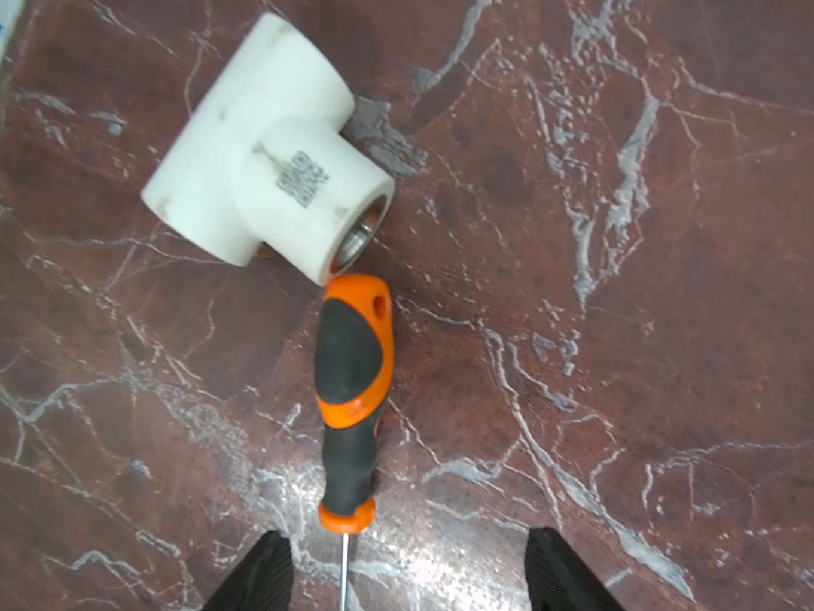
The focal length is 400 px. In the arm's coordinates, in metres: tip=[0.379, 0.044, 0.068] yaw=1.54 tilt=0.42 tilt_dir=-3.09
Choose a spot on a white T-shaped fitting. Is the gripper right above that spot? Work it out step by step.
White T-shaped fitting: at (259, 175)
Going straight down, the gripper lands at: (413, 455)
Error right in the image ≈ -0.041 m
Error up in the image ≈ 0.085 m
Image right, in the arm's axes = (cos(yaw), sin(yaw)) = (cos(1.54), sin(1.54)) = (0.031, 1.000)
Image up, in the arm's axes = (-sin(yaw), cos(yaw)) = (-1.000, 0.031)
Move = error right × image right + error up × image up = -0.041 × (0.031, 1.000) + 0.085 × (-1.000, 0.031) = (-0.086, -0.038) m
Goal = tip + move = (0.379, 0.044) + (-0.086, -0.038) = (0.293, 0.006) m
Length of the move = √((-0.086)² + (-0.038)²) = 0.094 m
Lined up (within 0.02 m)? 0.094 ≥ 0.02, so no
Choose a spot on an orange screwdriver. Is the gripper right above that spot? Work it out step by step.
Orange screwdriver: at (355, 327)
Going straight down, the gripper lands at: (413, 455)
Error right in the image ≈ -0.016 m
Error up in the image ≈ 0.046 m
Image right, in the arm's axes = (cos(yaw), sin(yaw)) = (cos(1.54), sin(1.54)) = (0.031, 1.000)
Image up, in the arm's axes = (-sin(yaw), cos(yaw)) = (-1.000, 0.031)
Move = error right × image right + error up × image up = -0.016 × (0.031, 1.000) + 0.046 × (-1.000, 0.031) = (-0.046, -0.015) m
Goal = tip + move = (0.379, 0.044) + (-0.046, -0.015) = (0.333, 0.029) m
Length of the move = √((-0.046)² + (-0.015)²) = 0.048 m
Lined up (within 0.02 m)? 0.048 ≥ 0.02, so no
